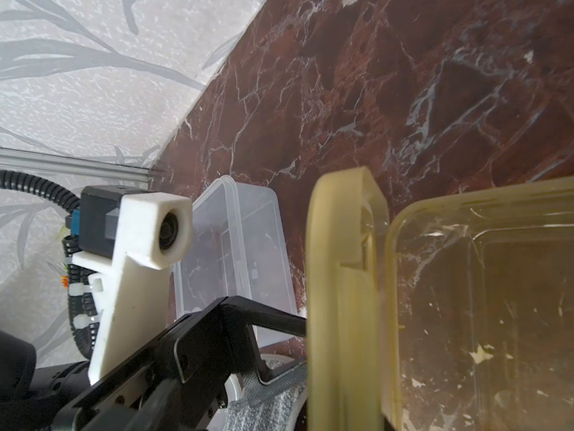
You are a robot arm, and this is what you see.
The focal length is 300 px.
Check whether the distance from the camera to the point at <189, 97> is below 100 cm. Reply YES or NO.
YES

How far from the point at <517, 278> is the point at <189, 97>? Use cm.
Estimated: 58.6 cm.

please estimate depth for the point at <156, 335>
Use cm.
15.9 cm from the camera.

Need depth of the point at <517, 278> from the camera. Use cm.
I'd estimate 18.7 cm.

